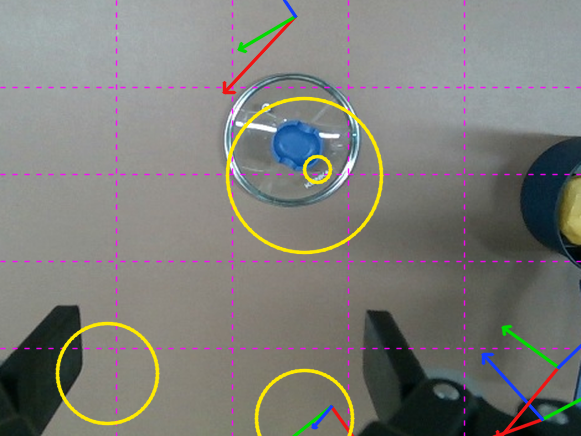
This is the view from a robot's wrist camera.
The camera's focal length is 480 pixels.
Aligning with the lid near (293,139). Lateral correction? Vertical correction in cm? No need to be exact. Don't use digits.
Six centimetres right; four centimetres up.
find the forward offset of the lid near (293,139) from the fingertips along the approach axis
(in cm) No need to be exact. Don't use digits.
Forty-two centimetres.
